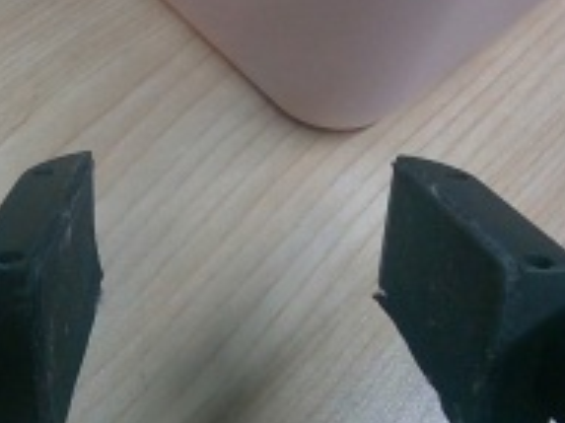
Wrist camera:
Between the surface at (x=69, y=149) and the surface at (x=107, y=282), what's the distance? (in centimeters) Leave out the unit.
3.7
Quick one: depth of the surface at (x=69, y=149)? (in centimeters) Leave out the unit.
15.4
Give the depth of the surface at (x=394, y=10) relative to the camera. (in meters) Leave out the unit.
0.127
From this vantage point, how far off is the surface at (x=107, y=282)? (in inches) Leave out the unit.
5.5
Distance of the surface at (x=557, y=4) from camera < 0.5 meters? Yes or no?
yes
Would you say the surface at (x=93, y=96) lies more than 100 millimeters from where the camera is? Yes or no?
yes
